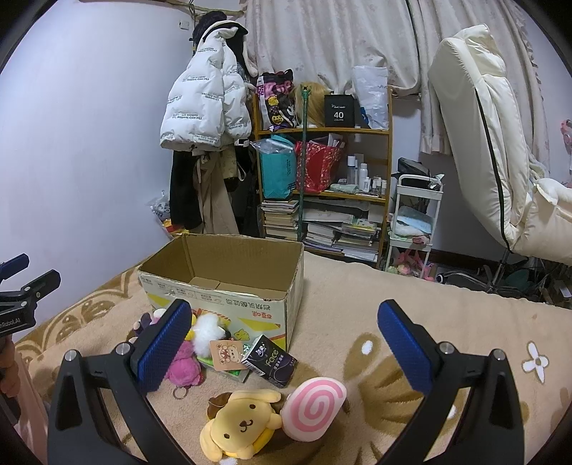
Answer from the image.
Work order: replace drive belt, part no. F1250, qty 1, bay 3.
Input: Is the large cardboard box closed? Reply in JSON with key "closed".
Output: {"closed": false}
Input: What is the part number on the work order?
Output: The part number is F1250.
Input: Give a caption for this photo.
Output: An open cardboard box sits among plush toys and small boxes on a beige patterned blanket.
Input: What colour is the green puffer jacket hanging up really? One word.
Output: White
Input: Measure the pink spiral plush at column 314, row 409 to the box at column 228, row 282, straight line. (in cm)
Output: They're about 31.7 centimeters apart.
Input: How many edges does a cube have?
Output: Twelve edges
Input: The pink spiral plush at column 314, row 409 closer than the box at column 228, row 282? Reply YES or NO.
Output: YES.
